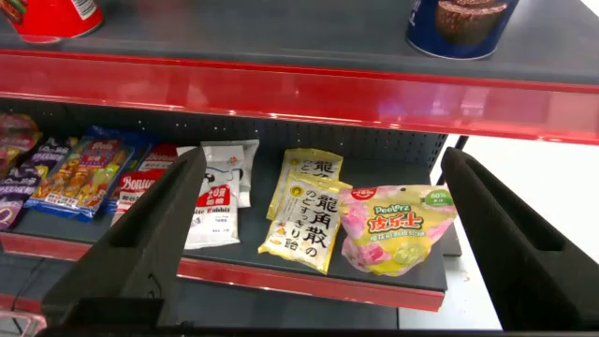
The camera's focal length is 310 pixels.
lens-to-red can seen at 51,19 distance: 9.3 inches
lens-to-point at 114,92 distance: 9.6 inches
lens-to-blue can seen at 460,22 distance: 7.7 inches
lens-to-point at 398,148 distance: 27.4 inches
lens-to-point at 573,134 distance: 8.1 inches
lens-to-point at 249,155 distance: 27.2 inches
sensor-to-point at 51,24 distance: 9.4 inches
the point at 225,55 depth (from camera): 8.8 inches
